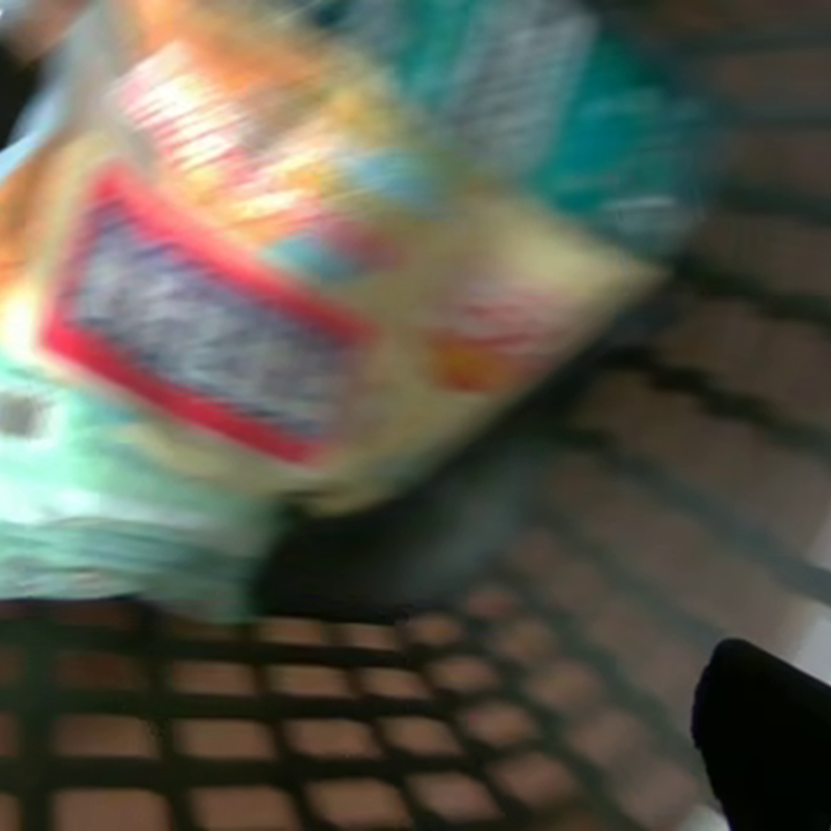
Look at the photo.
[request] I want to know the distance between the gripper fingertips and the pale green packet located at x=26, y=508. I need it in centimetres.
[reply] The Euclidean distance from the gripper fingertips to the pale green packet located at x=26, y=508 is 14.2 centimetres.
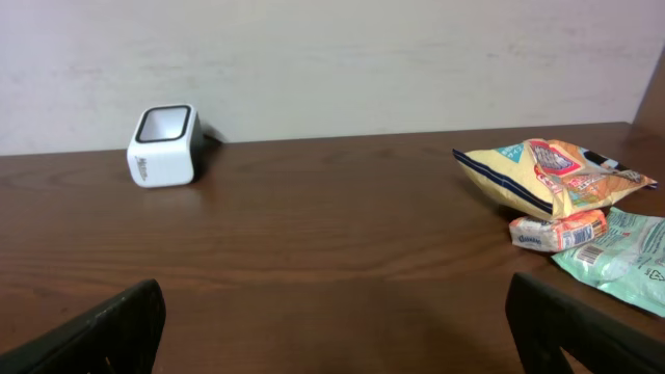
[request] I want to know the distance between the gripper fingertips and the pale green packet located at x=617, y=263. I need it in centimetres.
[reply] The Euclidean distance from the gripper fingertips to the pale green packet located at x=617, y=263 is 33.0 centimetres.
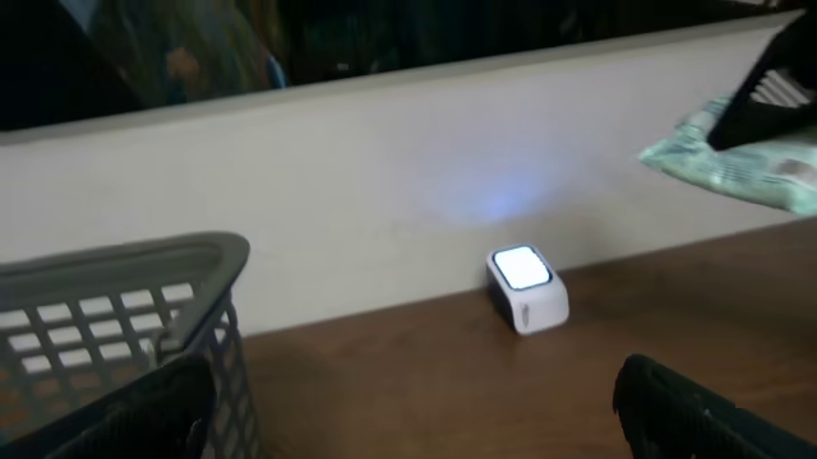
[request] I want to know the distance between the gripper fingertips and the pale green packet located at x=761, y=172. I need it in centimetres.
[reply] The Euclidean distance from the gripper fingertips to the pale green packet located at x=761, y=172 is 32.9 centimetres.
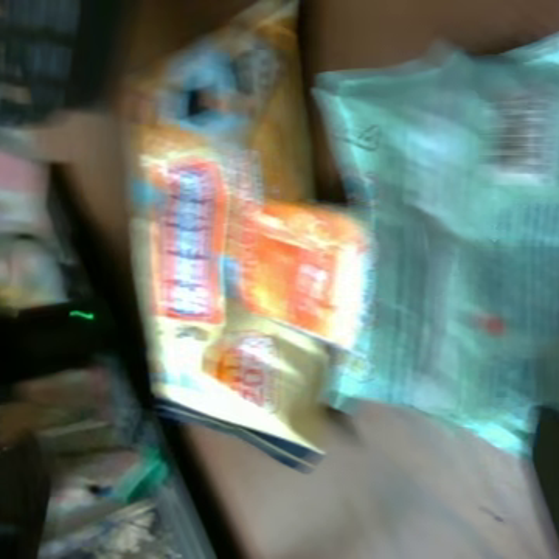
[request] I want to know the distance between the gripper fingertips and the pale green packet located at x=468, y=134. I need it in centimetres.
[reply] The Euclidean distance from the gripper fingertips to the pale green packet located at x=468, y=134 is 11.9 centimetres.
